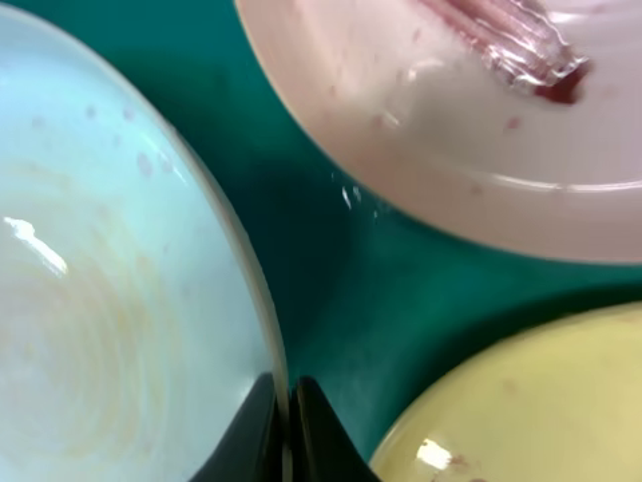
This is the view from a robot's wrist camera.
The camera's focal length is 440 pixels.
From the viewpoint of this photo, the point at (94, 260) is 10.9 cm away.
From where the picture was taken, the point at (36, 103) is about 10.7 cm away.
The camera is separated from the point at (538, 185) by 12.3 cm.
